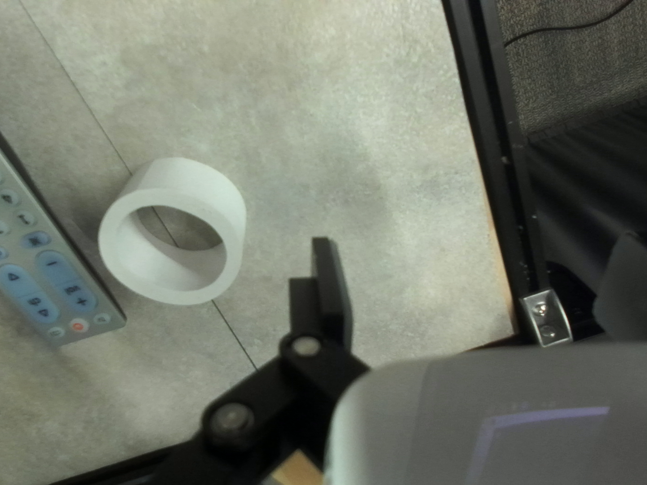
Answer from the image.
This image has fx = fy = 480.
Query: closer to camera: the point at (93, 144) or the point at (162, 438)?
Result: The point at (93, 144).
Query: Who is nearer to the camera, the point at (573, 181) or the point at (414, 151)?
Result: The point at (414, 151).
Query: what depth is the point at (137, 356) at
Result: Approx. 0.301 metres.
Query: How far is it from the point at (162, 438) over to the point at (93, 144)?
Result: Approx. 0.217 metres.
Query: How far off is the point at (389, 387) from whoever took this picture?
Result: Approx. 0.081 metres.
Query: How far from the camera would you say the point at (224, 128) is?
Result: Approx. 0.236 metres.
Query: In the actual world, the point at (414, 151) is how far from the point at (224, 128)?
Result: Approx. 0.096 metres.
